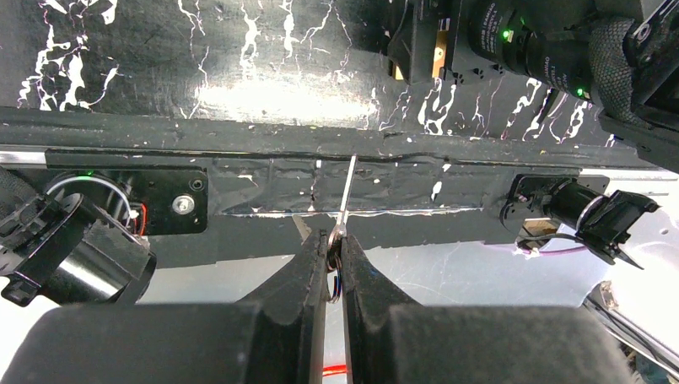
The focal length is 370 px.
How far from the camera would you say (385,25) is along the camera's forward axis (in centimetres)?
35.3

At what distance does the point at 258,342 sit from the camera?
0.037m

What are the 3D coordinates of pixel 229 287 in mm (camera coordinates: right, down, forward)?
(-127, 111, 420)

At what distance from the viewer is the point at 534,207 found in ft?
1.785

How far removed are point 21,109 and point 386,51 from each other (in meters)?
0.315

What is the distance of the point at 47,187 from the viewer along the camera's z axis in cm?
30.7

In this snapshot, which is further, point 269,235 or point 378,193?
point 378,193

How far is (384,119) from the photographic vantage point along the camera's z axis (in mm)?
398

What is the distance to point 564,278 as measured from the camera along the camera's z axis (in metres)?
0.679

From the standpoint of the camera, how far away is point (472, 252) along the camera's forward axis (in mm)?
550

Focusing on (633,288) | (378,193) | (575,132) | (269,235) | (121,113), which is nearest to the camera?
(121,113)

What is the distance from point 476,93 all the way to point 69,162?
16.46 inches

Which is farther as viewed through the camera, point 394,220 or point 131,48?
point 394,220

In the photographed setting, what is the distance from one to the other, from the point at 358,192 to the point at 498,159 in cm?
20.4

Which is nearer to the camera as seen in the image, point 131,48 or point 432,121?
point 131,48

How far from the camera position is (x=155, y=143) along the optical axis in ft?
1.092

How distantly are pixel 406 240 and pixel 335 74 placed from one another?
24.0 cm

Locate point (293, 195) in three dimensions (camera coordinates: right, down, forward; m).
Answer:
(-0.050, 0.004, 0.402)

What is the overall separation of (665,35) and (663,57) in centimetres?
1.1

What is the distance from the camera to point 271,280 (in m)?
0.094

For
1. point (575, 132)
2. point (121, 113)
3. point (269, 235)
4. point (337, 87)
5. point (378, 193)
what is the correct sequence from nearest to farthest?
point (121, 113), point (337, 87), point (269, 235), point (378, 193), point (575, 132)

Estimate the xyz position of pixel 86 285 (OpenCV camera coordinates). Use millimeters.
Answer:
(-148, 55, 210)

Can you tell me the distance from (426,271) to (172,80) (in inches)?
16.00
